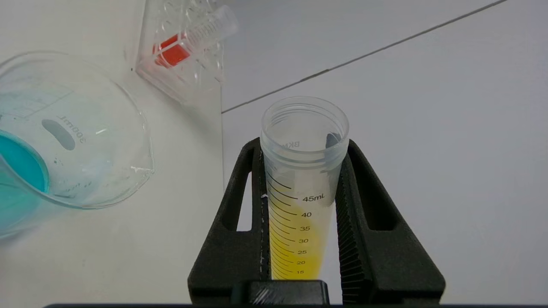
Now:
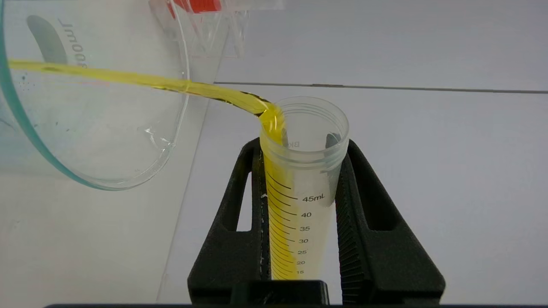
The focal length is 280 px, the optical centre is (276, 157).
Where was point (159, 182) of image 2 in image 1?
[195, 210]
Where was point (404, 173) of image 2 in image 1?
[411, 126]
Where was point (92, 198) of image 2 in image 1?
[138, 235]
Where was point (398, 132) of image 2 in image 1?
[394, 90]
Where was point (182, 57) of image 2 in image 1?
[182, 103]
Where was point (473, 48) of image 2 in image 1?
out of view
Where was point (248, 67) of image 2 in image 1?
[244, 88]
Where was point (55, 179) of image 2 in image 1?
[104, 227]
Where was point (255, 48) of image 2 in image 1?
[245, 69]
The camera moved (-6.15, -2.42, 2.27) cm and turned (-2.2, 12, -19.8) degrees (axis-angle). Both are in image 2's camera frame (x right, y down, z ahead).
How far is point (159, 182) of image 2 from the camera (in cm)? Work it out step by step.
In image 1: (195, 210)
Lens distortion: small
Corrected for the turn = (195, 210) rotated by (2.2, -12, 19.8) degrees = (115, 160)
Parallax in x = 115 - 159 = -44 px
Pixels from centre = 115 - 276 = -161 px
Depth = (focal length * move right - pixels from centre * move ahead) / parallax = (280 * (-6.15) - (-161) * 2.27) / (-44) = (-1722 - (-365.47)) / (-44) = -1356.53 / (-44) = 30.8 cm
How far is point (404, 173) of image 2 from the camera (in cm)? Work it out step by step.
In image 1: (411, 126)
Lens distortion: small
Corrected for the turn = (411, 126) rotated by (2.2, -12, 19.8) degrees = (350, 153)
Parallax in x = 350 - 404 = -54 px
Pixels from centre = 350 - 276 = 74 px
Depth = (focal length * move right - pixels from centre * move ahead) / parallax = (280 * (-6.15) - 74 * 2.27) / (-54) = (-1722 - 167.98) / (-54) = -1889.98 / (-54) = 35.0 cm
